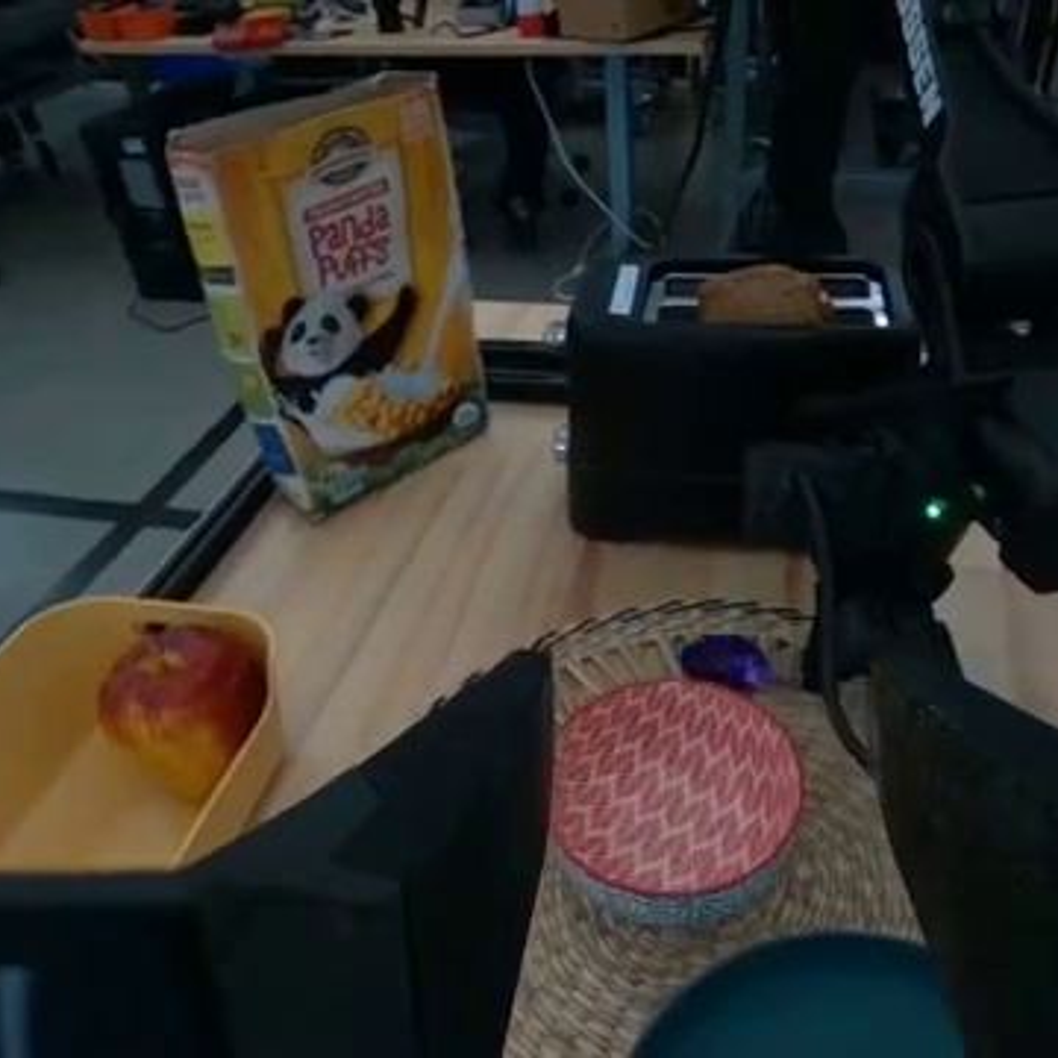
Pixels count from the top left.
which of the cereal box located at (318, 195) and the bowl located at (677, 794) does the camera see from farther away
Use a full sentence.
From the camera's viewpoint, the farther of the cereal box located at (318, 195) and the bowl located at (677, 794) is the cereal box.
